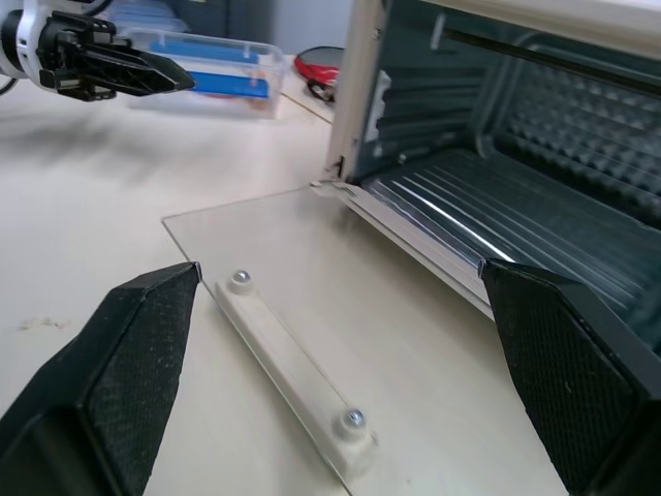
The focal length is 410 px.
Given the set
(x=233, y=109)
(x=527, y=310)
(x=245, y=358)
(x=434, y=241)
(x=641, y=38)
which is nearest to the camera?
(x=527, y=310)

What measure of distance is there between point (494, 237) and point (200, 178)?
26.4 cm

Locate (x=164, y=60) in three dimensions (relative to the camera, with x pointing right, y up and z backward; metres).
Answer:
(-0.128, 0.148, -0.323)

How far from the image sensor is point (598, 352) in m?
0.062

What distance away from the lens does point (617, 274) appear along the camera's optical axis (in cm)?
28.5

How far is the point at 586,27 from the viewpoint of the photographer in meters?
0.189

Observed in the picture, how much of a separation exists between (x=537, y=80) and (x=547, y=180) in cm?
9.6

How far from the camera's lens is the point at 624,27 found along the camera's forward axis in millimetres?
177

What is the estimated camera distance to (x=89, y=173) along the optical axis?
36.8cm

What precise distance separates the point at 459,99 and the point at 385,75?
118 mm

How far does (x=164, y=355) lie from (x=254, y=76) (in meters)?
0.467

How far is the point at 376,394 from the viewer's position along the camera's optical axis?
217 mm

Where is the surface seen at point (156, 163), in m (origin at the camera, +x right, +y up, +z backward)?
(-0.164, 0.080, -0.396)

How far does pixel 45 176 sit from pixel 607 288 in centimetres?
45.1

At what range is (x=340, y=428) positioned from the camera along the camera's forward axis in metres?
0.194

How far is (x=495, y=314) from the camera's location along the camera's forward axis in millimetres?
96

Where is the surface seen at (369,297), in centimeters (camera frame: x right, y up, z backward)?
(3.0, -3.5, -27.8)

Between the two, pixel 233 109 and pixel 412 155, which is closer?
pixel 412 155

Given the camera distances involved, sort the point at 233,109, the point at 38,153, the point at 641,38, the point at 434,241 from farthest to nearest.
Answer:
1. the point at 233,109
2. the point at 38,153
3. the point at 434,241
4. the point at 641,38

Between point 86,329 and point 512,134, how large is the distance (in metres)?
0.443

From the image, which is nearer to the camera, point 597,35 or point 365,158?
point 597,35

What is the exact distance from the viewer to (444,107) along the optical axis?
37.8cm

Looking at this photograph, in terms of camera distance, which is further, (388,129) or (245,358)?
(388,129)
